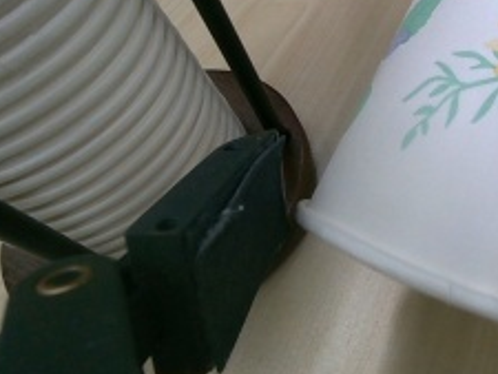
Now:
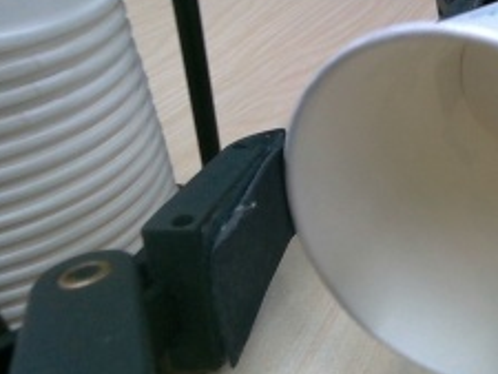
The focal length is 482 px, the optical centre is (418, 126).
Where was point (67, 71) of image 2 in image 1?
[29, 2]
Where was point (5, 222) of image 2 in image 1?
[35, 164]
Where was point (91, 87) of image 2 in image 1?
[67, 12]
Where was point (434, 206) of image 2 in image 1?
hidden
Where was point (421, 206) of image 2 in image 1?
hidden
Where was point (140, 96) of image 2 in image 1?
[134, 4]
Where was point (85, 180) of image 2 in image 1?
[100, 110]
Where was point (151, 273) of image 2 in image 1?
on the gripper
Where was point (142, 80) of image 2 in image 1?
out of view
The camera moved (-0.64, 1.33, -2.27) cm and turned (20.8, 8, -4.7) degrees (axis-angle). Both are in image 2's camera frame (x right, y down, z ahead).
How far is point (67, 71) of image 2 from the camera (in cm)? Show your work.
Match in image 1: (29, 2)
Lens distortion: too large to triangulate
Depth by eye: about 10.3 cm
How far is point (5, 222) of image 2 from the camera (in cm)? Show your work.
Match in image 1: (35, 164)
Lens distortion: too large to triangulate
Depth by eye: about 10.3 cm
